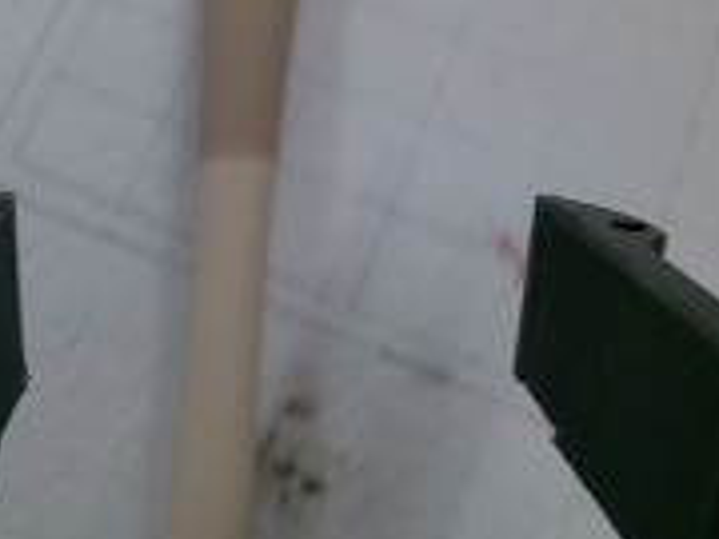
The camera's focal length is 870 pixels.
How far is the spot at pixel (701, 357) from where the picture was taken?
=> 8.0 cm.
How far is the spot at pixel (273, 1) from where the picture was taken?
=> 17.2 cm.
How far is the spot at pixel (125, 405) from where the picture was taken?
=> 15.4 cm.
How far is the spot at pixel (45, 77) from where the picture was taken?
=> 16.4 cm.
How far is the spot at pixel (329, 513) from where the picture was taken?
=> 15.5 cm.
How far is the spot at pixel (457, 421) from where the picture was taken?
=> 16.2 cm.
